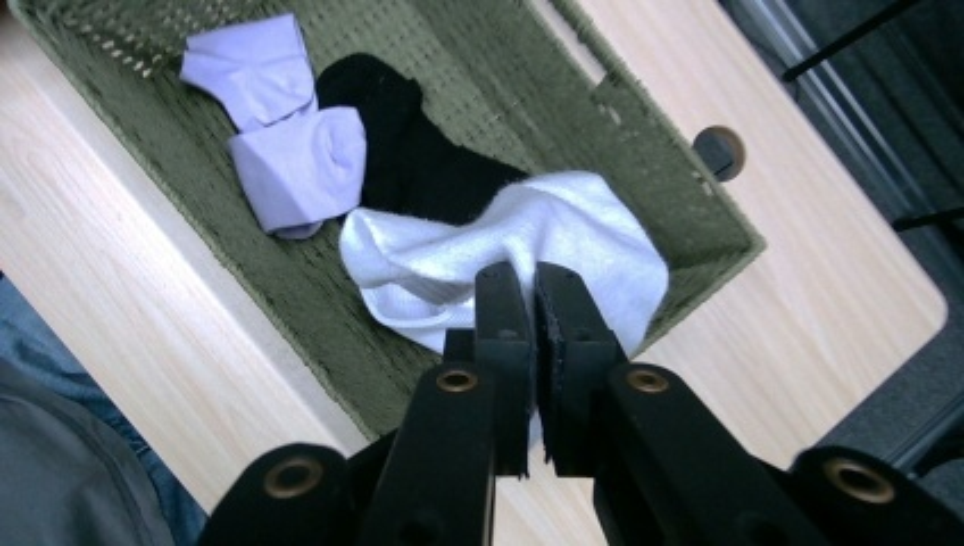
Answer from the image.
Measured side to side, is the small sock at x=298, y=158 larger than 4 centimetres? True or false?
true
What's the distance to the black garment at x=437, y=183 from the camera position? Answer in cm.
39.0 centimetres
what depth is the small sock at x=298, y=158 at
Answer in cm.
38.0 centimetres
